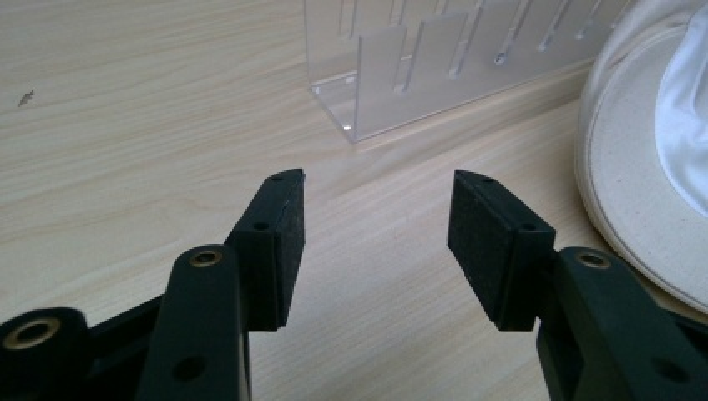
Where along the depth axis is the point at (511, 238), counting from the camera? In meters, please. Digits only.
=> 0.077
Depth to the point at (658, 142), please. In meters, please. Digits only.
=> 0.195
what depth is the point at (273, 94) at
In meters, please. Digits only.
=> 0.247
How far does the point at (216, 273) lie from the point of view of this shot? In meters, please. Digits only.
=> 0.067
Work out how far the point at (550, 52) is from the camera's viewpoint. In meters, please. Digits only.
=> 0.252
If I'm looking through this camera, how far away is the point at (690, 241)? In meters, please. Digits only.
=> 0.176
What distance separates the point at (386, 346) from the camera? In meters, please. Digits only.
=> 0.149
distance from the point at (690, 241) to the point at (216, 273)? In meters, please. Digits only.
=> 0.219
